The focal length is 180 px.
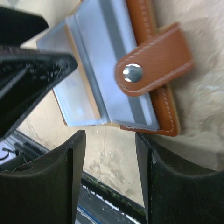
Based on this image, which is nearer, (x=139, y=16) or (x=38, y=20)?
(x=139, y=16)

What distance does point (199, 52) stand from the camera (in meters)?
0.096

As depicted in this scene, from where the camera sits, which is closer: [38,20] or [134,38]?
[134,38]

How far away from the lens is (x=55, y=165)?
0.258ft

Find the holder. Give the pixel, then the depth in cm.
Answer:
(100, 79), 14.2 cm

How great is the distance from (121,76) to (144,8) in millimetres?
37

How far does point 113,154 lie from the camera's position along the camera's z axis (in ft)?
0.629

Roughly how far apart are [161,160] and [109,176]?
0.474ft

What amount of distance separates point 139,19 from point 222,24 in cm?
4.0

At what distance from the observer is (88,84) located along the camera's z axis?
0.155 m

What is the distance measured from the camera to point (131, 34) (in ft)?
0.336

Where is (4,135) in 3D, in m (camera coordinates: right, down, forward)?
(-0.072, 0.016, 0.121)

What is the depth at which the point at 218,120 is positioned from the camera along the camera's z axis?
4.01 inches

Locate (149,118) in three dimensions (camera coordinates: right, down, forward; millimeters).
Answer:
(23, 4, 114)

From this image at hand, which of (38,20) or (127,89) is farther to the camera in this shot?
(38,20)

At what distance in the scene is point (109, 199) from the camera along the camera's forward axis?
0.768ft

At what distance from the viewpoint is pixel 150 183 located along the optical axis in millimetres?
98

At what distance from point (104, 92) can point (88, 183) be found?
0.585 ft
